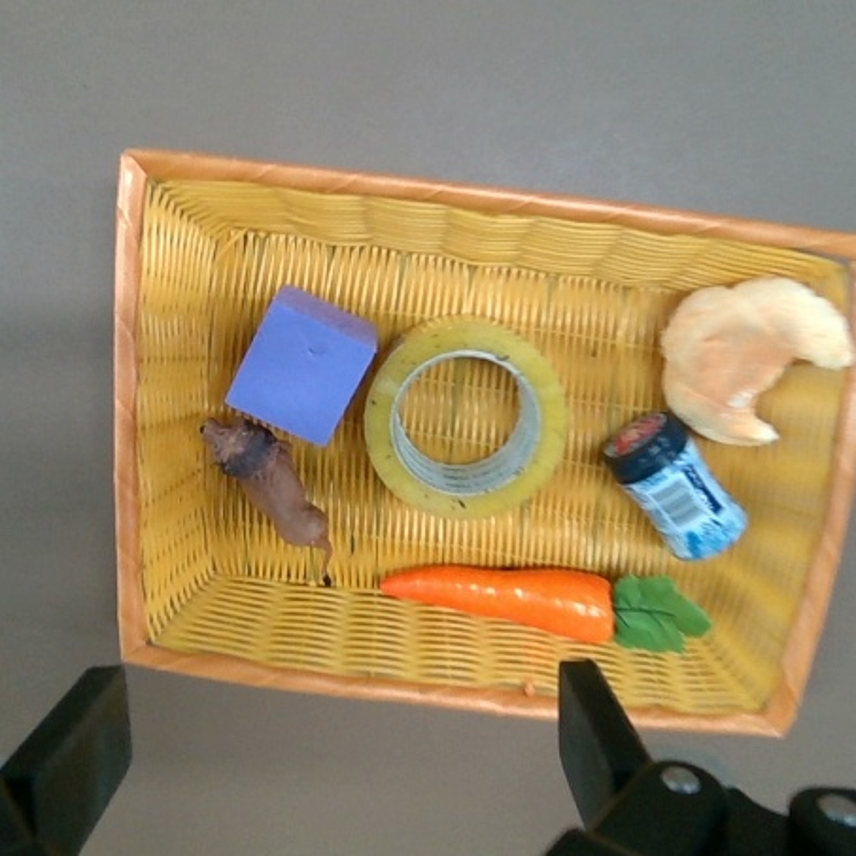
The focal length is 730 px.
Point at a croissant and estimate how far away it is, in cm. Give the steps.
Position in the image: (749, 354)
Opposite edges: (680, 417), (812, 289)
Size in pixels = √((812 − 680)² + (417 − 289)²) = 184 px
Actual size ≈ 9.5 cm
Distance = focal length × actual size / size in pixels = 730 × 9.5 / 184 = 37.7 cm
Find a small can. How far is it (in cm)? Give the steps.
Position in the image: (675, 486)
Opposite edges: (631, 423), (721, 552)
Size in pixels = √((721 − 631)² + (552 − 423)²) = 157 px
Actual size ≈ 8.8 cm
Distance = focal length × actual size / size in pixels = 730 × 8.8 / 157 = 40.9 cm
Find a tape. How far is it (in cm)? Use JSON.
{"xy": [465, 418], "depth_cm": 45.0}
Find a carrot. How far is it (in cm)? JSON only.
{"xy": [514, 596], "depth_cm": 44.4}
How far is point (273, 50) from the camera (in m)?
0.41
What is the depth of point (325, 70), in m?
0.41
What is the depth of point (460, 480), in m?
0.43
